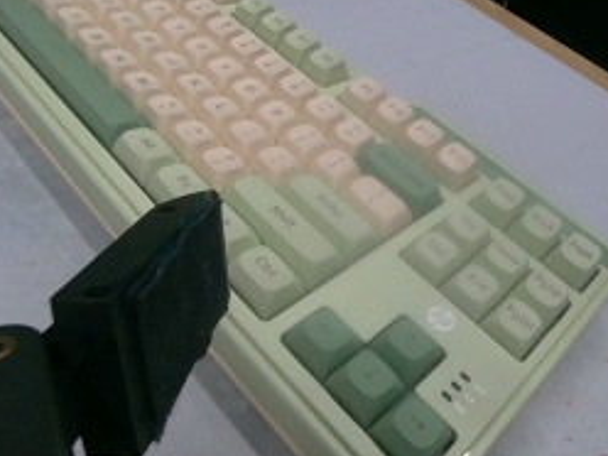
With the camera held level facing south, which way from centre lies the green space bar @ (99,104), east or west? east
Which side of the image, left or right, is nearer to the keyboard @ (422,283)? right
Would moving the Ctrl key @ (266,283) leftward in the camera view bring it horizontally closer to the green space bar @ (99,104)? yes
